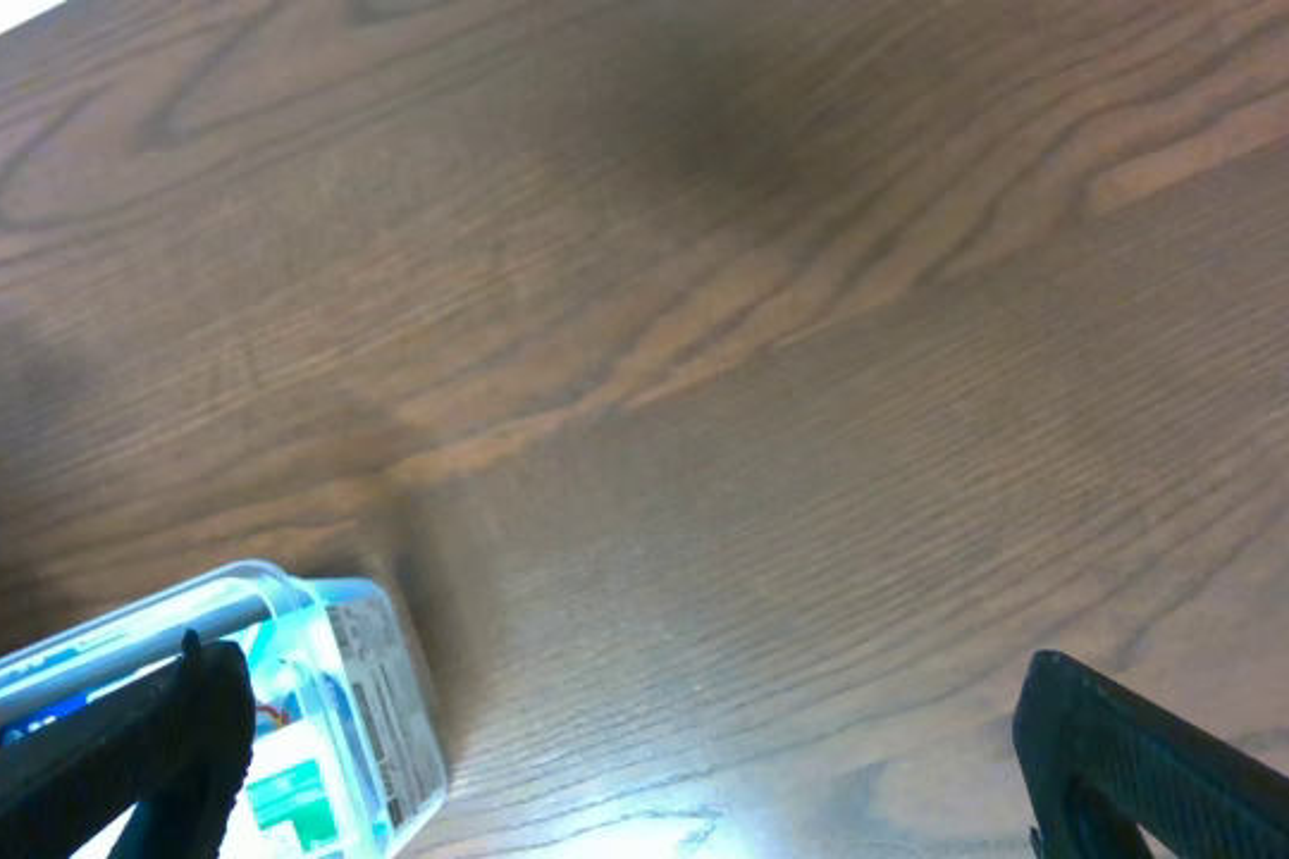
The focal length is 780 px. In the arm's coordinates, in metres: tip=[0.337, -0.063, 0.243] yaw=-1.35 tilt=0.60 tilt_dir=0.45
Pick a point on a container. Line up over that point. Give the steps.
Container: at (344, 786)
Spot straight below the gripper: (726, 595)
Gap right in the picture ≈ -0.141 m
Gap up in the picture ≈ -0.070 m
Picture right, in the arm's axes = (cos(yaw), sin(yaw)) = (cos(-1.35), sin(-1.35)) = (0.219, -0.976)
Picture up, in the arm's axes = (-sin(yaw), cos(yaw)) = (0.976, 0.219)
Move = gap right × picture right + gap up × picture up = -0.141 × (0.219, -0.976) + (-0.070) × (0.976, 0.219) = (-0.099, 0.122) m
New position = tip + move = (0.337, -0.063) + (-0.099, 0.122) = (0.238, 0.059) m
Distance to move = √((-0.099)² + 0.122²) = 0.157 m
Already lined up (within 0.02 m)? 0.157 ≥ 0.02, so no
